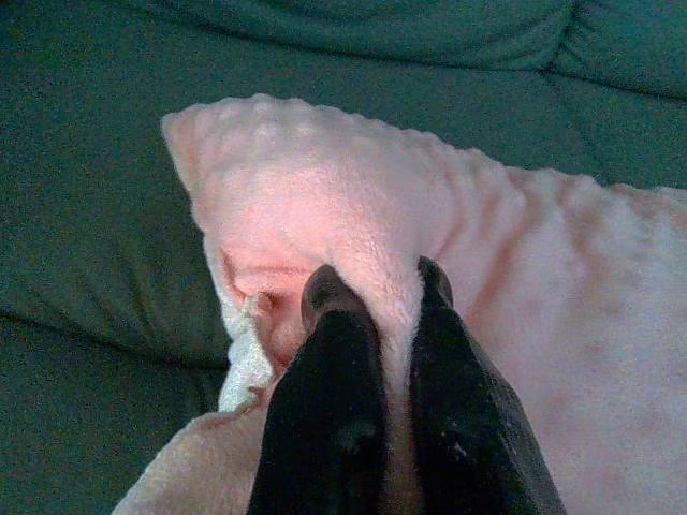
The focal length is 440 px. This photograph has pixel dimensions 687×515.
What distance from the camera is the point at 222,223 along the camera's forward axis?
5.09 inches

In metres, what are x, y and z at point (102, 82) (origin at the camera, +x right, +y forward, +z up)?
(-0.151, 0.270, 0.109)

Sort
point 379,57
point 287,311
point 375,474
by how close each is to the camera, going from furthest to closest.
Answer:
point 379,57 > point 287,311 > point 375,474

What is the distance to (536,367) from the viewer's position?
0.332ft

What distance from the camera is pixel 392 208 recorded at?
0.092 meters

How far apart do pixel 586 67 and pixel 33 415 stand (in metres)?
0.613

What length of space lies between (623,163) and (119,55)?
1.650 ft

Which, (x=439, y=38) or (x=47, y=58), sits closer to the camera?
(x=47, y=58)

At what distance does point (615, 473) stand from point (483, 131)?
384mm

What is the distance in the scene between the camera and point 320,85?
363 mm

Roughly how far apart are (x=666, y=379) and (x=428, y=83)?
382mm

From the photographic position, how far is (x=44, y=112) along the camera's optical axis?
0.252m

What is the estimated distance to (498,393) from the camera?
2.51 inches

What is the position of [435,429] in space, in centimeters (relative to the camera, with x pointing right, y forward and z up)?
(1.2, 6.0, -2.4)

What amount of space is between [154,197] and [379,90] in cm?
23.4

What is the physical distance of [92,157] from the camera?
24.7 centimetres

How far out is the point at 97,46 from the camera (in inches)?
11.10

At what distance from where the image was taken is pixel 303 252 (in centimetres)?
10.1

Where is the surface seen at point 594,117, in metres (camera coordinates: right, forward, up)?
(0.288, 0.507, 0.164)

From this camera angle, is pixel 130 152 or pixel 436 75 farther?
pixel 436 75

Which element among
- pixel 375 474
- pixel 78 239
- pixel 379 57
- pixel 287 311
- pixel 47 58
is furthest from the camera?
pixel 379 57

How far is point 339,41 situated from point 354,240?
13.91 inches

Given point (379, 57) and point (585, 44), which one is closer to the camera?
point (379, 57)
